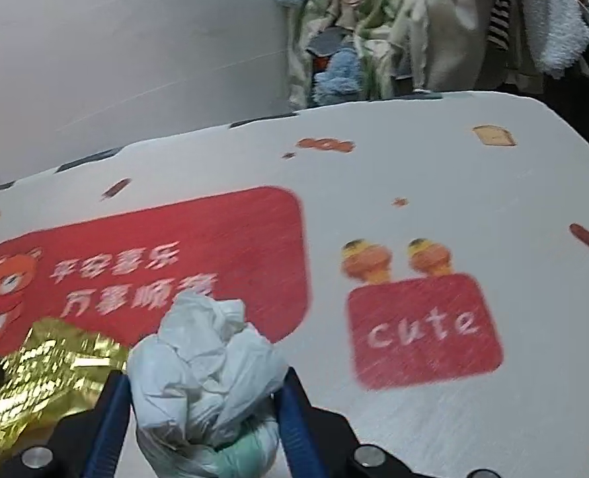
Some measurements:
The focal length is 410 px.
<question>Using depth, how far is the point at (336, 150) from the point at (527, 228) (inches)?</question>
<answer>approx. 8.0 inches</answer>
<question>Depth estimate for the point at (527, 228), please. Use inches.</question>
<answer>approx. 11.4 inches</answer>
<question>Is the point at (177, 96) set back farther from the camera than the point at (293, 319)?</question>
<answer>yep</answer>
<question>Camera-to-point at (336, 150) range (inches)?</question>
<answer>approx. 16.2 inches</answer>
